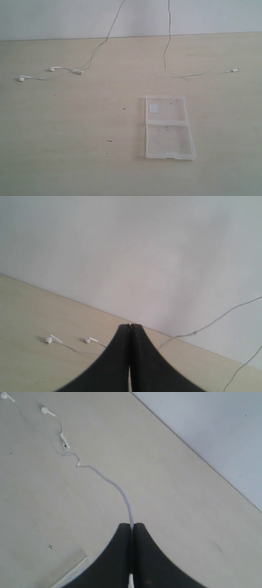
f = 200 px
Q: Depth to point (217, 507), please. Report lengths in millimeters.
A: 463 millimetres.
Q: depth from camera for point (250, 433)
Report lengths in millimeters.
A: 355 millimetres.
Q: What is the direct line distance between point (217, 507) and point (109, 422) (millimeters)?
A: 322 millimetres.
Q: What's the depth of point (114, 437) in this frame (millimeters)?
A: 481 millimetres.
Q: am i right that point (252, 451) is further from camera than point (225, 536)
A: No.
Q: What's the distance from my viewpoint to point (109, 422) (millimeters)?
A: 492 millimetres.
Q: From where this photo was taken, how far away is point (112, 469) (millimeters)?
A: 457 millimetres.
